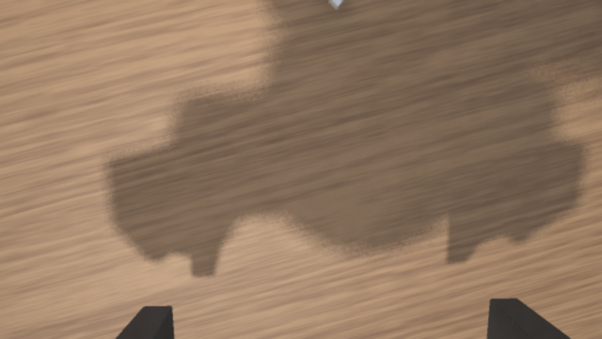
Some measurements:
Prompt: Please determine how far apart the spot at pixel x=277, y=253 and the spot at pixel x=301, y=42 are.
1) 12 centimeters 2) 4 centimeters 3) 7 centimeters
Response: 3) 7 centimeters

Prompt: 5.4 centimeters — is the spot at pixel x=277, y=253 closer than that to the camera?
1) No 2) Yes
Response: 1) No

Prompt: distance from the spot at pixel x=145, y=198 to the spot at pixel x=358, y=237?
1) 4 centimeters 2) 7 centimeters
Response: 2) 7 centimeters

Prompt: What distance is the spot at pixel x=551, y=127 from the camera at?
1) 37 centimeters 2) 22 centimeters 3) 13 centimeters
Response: 3) 13 centimeters

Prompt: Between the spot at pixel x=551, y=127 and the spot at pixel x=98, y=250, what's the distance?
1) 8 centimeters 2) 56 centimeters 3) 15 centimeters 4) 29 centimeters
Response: 3) 15 centimeters

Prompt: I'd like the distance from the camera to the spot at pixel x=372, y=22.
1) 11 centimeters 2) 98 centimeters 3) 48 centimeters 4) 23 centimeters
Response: 1) 11 centimeters

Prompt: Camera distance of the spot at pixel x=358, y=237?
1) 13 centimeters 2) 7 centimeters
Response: 1) 13 centimeters

